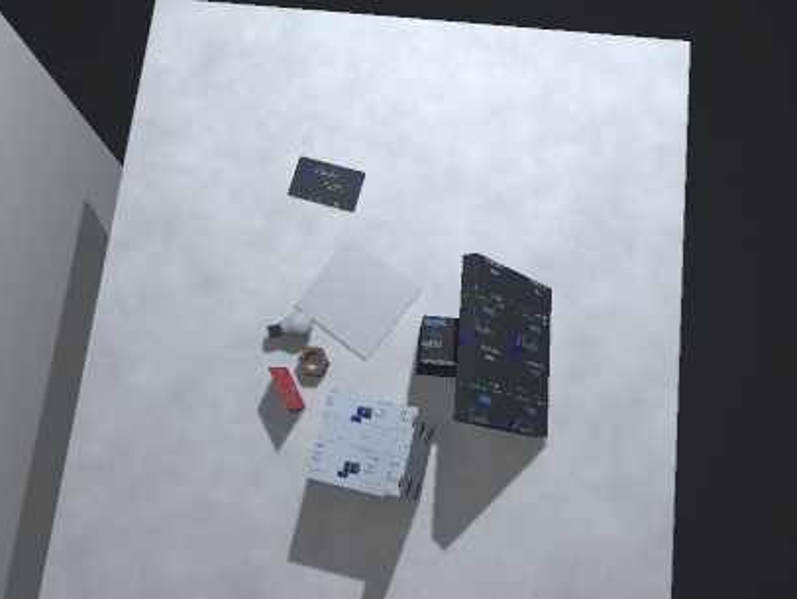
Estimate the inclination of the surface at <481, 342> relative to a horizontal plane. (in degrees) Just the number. 47
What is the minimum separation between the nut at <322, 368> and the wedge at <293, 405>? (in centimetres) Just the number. 1.5
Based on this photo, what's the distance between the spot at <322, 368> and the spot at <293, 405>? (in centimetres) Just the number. 5.6
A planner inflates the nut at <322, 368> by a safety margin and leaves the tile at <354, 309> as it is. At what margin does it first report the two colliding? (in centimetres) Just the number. 2.1
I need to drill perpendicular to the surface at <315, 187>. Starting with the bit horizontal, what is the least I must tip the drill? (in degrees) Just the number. 90
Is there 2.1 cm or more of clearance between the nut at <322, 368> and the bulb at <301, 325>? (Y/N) N
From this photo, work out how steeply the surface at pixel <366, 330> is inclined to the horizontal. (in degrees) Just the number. 0
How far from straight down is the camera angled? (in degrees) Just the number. 14
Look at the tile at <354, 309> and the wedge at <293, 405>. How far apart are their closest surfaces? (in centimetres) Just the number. 6.3
